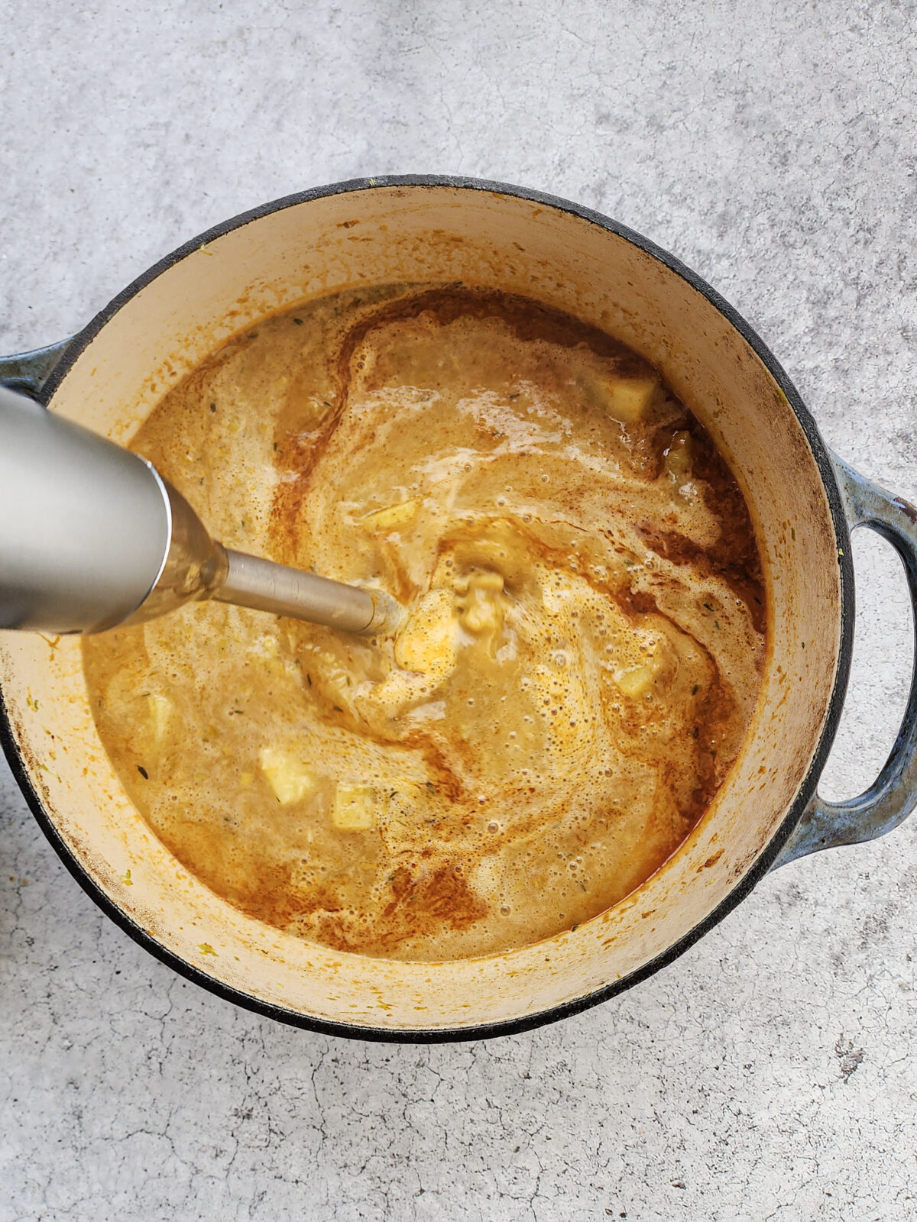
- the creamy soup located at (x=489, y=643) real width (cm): 22.0
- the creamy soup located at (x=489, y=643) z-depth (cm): 42.3
